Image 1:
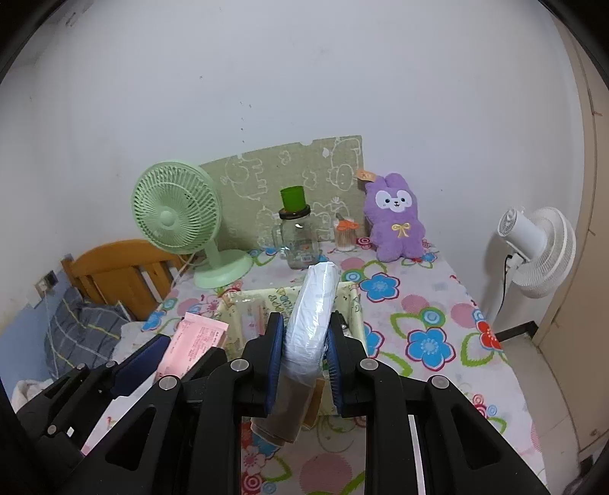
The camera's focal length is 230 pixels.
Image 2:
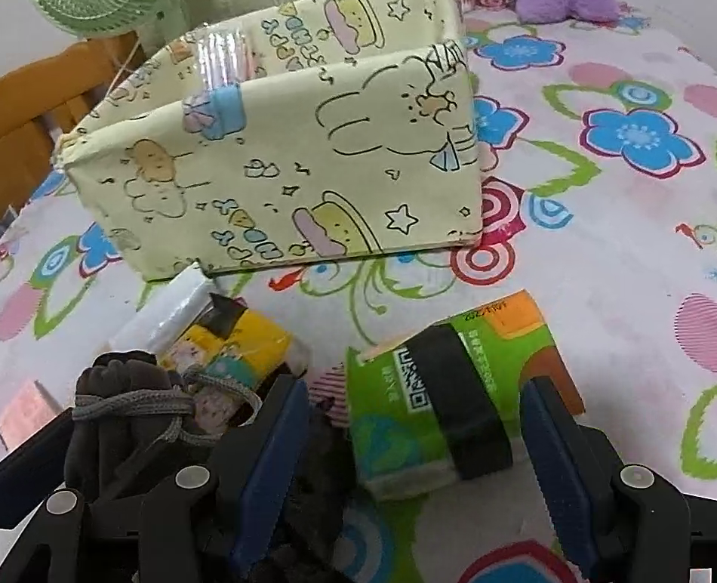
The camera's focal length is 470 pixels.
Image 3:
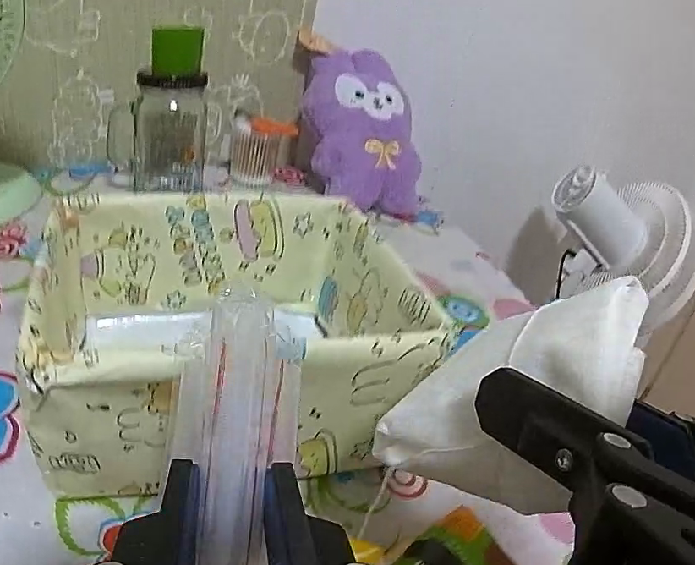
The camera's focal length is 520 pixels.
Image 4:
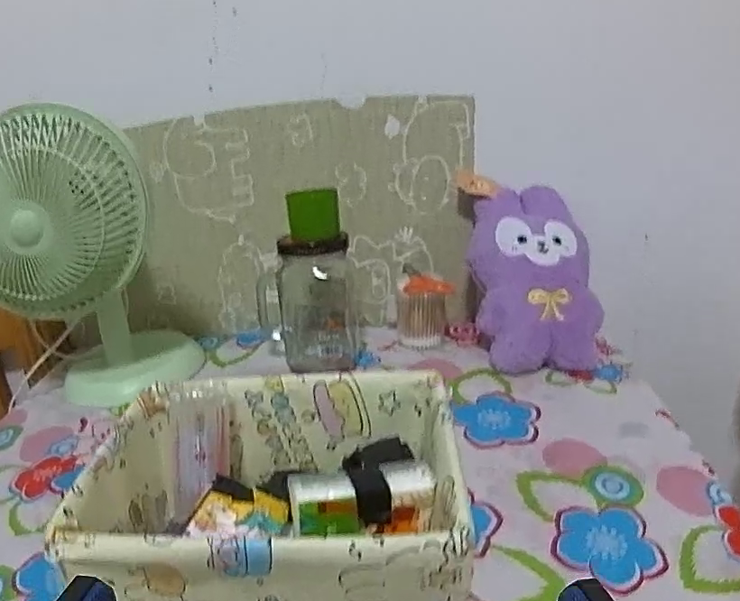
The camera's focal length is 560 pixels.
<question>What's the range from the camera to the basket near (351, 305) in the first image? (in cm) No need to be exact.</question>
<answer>29 centimeters</answer>
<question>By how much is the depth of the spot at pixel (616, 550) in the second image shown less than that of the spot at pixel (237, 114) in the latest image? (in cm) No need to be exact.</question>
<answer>56 centimeters</answer>
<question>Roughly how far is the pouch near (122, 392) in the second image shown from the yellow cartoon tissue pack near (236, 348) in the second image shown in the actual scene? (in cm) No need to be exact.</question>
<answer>5 centimeters</answer>
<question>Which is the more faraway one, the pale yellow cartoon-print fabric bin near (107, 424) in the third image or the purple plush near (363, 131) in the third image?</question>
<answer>the purple plush</answer>
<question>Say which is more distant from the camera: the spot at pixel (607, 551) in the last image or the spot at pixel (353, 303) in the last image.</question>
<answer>the spot at pixel (353, 303) in the last image</answer>
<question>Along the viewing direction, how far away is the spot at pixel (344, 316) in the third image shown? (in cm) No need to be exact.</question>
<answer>34 centimeters</answer>
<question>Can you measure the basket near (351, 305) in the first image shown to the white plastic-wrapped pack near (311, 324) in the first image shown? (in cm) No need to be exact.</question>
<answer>19 centimeters</answer>
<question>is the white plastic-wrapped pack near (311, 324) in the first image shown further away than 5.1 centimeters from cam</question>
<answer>yes</answer>
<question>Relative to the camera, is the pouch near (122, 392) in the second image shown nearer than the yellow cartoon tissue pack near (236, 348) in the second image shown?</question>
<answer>yes</answer>
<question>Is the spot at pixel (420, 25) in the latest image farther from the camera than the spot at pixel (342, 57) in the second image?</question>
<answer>yes</answer>
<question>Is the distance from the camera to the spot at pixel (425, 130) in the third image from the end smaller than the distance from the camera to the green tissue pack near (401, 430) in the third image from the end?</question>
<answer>no</answer>
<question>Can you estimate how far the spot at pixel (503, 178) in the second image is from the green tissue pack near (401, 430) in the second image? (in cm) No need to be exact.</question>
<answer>16 centimeters</answer>
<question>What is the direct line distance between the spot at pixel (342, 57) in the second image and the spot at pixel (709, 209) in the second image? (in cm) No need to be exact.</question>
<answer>24 centimeters</answer>
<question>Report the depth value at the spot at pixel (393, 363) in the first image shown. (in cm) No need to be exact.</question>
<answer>29 centimeters</answer>
